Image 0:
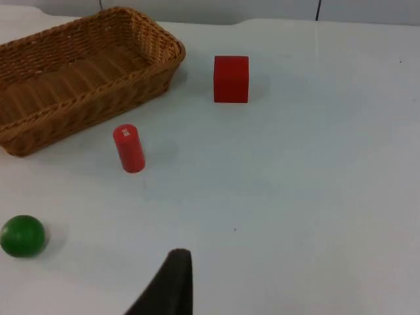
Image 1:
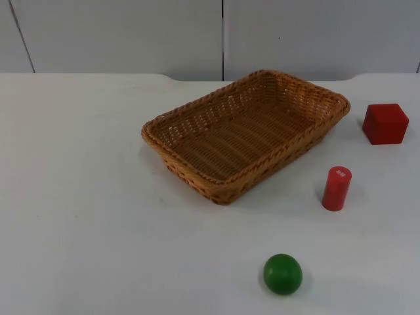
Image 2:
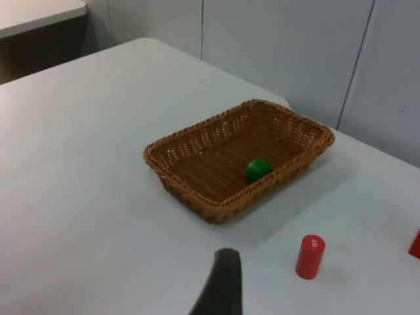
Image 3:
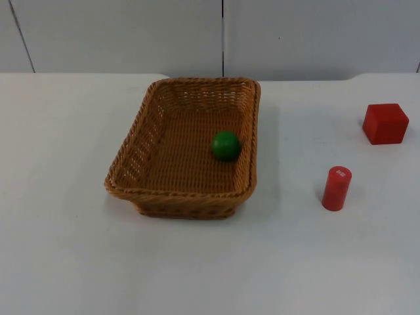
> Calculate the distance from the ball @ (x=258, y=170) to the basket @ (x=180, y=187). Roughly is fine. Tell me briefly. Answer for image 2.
5 inches or so.
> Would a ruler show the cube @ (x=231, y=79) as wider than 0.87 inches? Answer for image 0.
Yes
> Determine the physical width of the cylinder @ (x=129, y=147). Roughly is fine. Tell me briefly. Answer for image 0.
I'd estimate 1 inch.
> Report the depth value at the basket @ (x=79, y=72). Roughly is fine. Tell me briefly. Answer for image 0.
25 inches.
